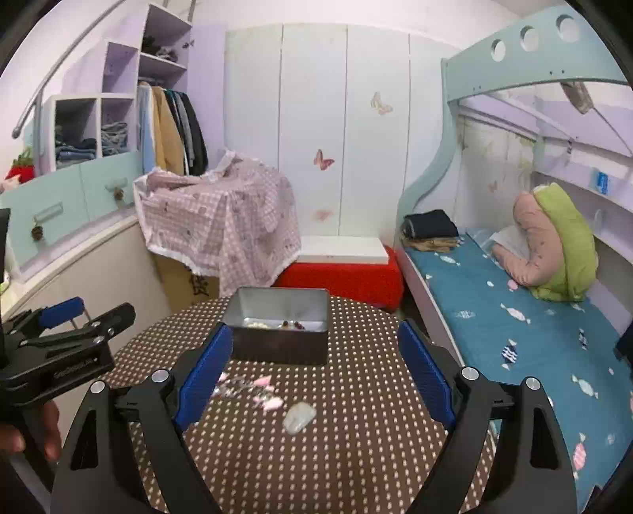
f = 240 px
hey which is further back, the surface at <440, 133> or the surface at <215, 443>
The surface at <440, 133>.

Estimate the distance from the camera to the surface at <217, 320>.
About 40.5 centimetres.

Is the surface at <239, 61> farther from the camera than the surface at <157, 197>? (Y/N)
Y.

The surface at <354, 77> is it farther from camera than the surface at <450, 184>? (Y/N)
N.

Let me check the distance from the surface at <354, 77> to the surface at <450, 184>.
About 92.6 centimetres.

